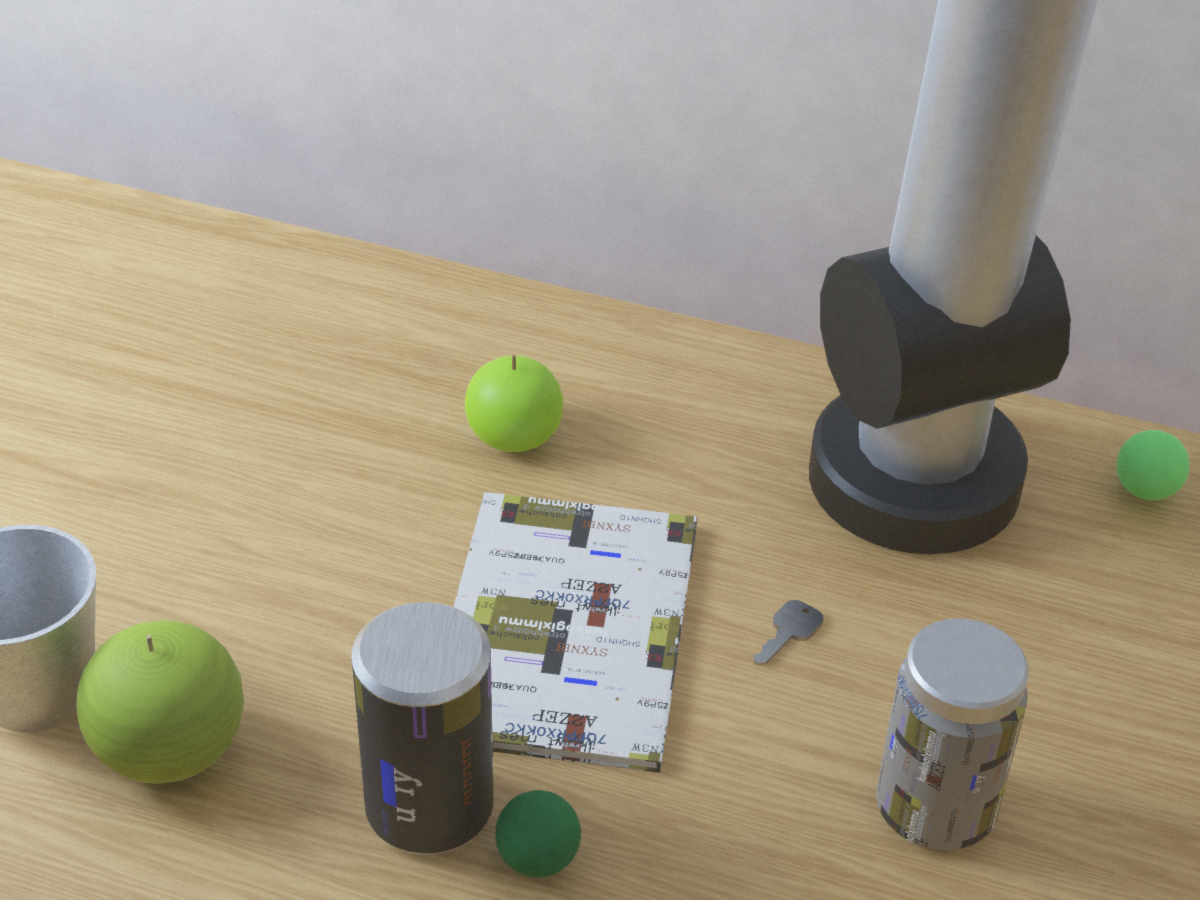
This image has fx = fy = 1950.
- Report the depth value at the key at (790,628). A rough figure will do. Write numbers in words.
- one hundred ten centimetres
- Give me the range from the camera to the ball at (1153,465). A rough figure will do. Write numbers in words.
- one hundred seventeen centimetres
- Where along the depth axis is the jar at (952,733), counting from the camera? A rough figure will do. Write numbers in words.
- ninety-three centimetres
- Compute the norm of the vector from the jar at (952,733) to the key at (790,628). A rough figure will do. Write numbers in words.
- nineteen centimetres
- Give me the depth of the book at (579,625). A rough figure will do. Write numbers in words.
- one hundred nine centimetres
